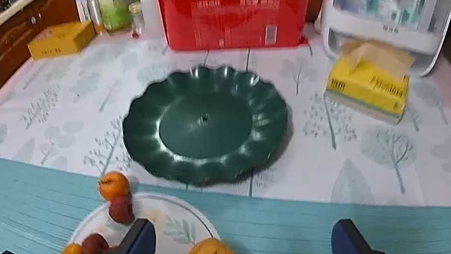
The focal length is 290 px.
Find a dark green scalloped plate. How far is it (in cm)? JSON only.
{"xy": [199, 127], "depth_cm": 41.4}
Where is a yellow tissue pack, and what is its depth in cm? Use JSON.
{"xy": [359, 82], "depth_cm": 41.5}
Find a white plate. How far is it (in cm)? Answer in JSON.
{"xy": [181, 226], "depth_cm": 31.8}
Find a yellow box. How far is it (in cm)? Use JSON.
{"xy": [67, 38], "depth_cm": 57.1}
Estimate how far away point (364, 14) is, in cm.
45.2
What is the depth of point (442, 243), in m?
0.287
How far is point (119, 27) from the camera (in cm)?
63.3
